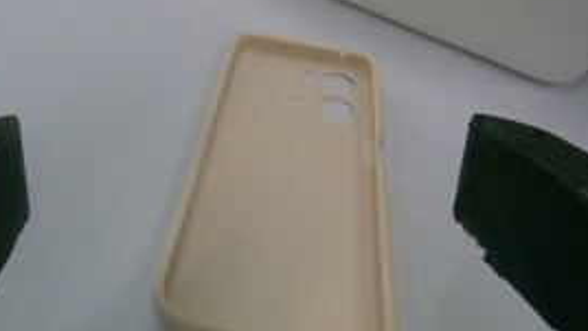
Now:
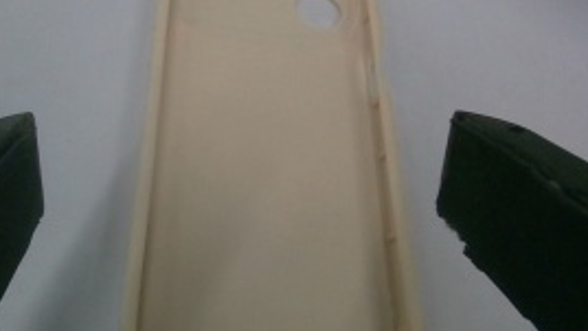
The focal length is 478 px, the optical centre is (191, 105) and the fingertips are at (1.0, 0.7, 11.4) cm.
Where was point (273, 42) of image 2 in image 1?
[298, 125]
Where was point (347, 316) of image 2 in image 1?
[335, 319]
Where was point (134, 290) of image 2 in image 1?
[166, 266]
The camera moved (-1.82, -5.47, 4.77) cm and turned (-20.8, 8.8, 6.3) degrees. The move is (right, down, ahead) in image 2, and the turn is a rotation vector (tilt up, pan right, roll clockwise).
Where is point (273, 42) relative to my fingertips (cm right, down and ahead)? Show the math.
Same point in image 1: (298, 125)
Lens distortion: small
Without the rotation = (298, 125) rotated by (20.8, -8.8, -6.3) degrees = (218, -61)
Parallax in y = -61 - 42 = -103 px
Pixels from centre = -61 - 105 = -166 px
Depth = (focal length * move down - pixels from centre * move ahead) / parallax = (478 * (-5.47) - (-166) * 4.77) / (-103) = (-2614.66 - (-791.82)) / (-103) = -1822.84 / (-103) = 17.7 cm
Right of the camera = (x - centre x) * depth / focal length = (273 - 191) * 17.7 / 478 = 3.0 cm
Down from the camera = (y - centre y) * depth / focal length = (42 - 105) * 17.7 / 478 = -2.3 cm
From the fingertips = (right, down, depth) - fingertips = (3.0, -2.3, 17.7) - (1.0, 0.7, 11.4) = (2.0, -3.0, 6.3) cm
Would the fingertips close on that exact spot? no
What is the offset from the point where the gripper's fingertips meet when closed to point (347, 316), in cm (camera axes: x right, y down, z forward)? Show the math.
Same point in image 1: (335, 319)
Lens distortion: small
Without the rotation = (335, 319) rotated by (20.8, -8.8, -6.3) degrees = (260, 118)
Parallax in y = 118 - 316 = -198 px
Pixels from centre = 118 - 105 = 13 px
Depth = (focal length * move down - pixels from centre * move ahead) / parallax = (478 * (-5.47) - 13 * 4.77) / (-198) = (-2614.66 - 62.01) / (-198) = -2676.67 / (-198) = 13.5 cm
Right of the camera = (x - centre x) * depth / focal length = (347 - 191) * 13.5 / 478 = 4.4 cm
Down from the camera = (y - centre y) * depth / focal length = (316 - 105) * 13.5 / 478 = 6.0 cm
From the fingertips = (right, down, depth) - fingertips = (4.4, 6.0, 13.5) - (1.0, 0.7, 11.4) = (3.4, 5.3, 2.1) cm
Would the fingertips close on that exact spot? no
